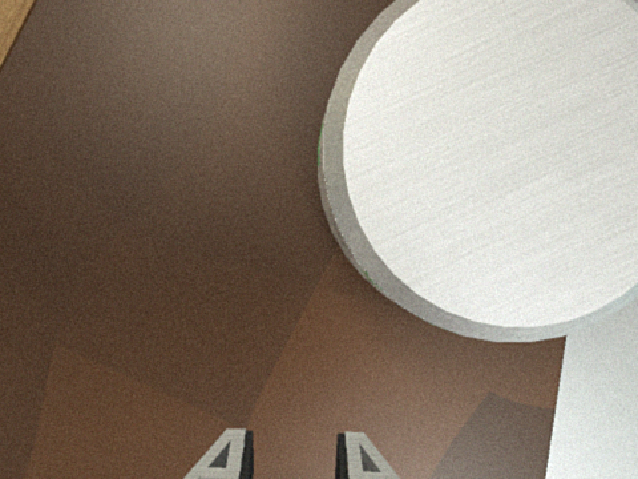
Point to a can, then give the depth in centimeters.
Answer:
(512,161), 13.7 centimeters

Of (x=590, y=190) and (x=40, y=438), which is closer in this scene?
(x=590, y=190)

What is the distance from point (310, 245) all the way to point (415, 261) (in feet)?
0.135

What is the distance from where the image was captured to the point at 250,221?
0.169 metres

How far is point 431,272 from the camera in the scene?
0.136 m

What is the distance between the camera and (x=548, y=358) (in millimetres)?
174

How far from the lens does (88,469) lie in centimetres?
16.8

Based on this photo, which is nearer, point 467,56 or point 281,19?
point 467,56

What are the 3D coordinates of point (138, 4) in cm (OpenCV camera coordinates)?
(-4.8, -6.3, 16.7)

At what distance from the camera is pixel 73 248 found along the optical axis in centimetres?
16.7

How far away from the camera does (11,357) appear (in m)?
0.166

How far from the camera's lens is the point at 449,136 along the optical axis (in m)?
0.136

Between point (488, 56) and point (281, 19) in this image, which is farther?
point (281, 19)

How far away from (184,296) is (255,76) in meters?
0.062

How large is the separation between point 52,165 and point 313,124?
7.1 cm

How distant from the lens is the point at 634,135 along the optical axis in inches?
5.44

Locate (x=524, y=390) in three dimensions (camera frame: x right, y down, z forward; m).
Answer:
(0.056, 0.041, 0.174)

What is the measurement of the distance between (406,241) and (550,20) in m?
0.057
